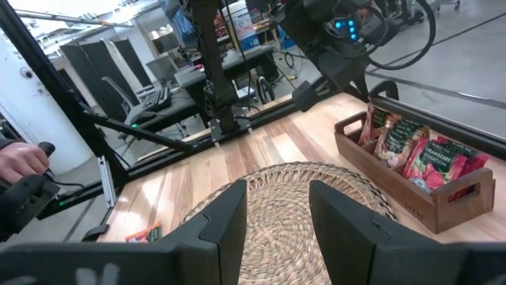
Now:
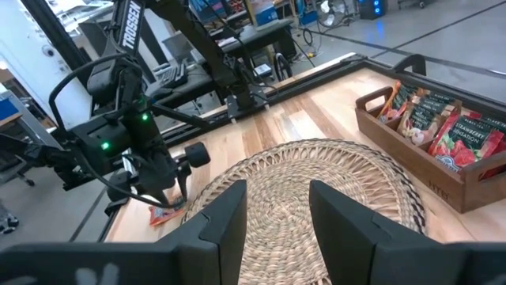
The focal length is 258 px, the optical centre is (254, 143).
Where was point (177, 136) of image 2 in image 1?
[159, 160]
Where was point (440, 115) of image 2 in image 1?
[411, 139]
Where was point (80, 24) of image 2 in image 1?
[61, 47]
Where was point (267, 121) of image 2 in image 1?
[250, 145]
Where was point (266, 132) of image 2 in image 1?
[249, 156]
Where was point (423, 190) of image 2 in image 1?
[400, 211]
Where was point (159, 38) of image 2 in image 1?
[143, 60]
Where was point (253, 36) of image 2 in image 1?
[236, 60]
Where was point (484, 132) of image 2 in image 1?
[450, 156]
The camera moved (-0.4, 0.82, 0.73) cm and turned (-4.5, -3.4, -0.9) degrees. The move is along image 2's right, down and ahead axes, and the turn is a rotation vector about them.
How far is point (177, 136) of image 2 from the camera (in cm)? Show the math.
Same point in image 1: (159, 160)
Lens distortion: small
With the camera's turn undone = (159, 160) rotated by (4.5, 3.4, 0.9) degrees = (176, 138)
Parallax in y = 138 - 136 = 2 px, too small to triangulate
Depth ≈ 79.7 cm
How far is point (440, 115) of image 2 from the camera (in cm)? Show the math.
Same point in image 1: (411, 139)
Lens distortion: small
With the camera's turn undone = (411, 139) rotated by (4.5, 3.4, 0.9) degrees = (434, 121)
Parallax in x = 434 - 440 = -6 px, too small to triangulate
Depth ≈ 34.5 cm
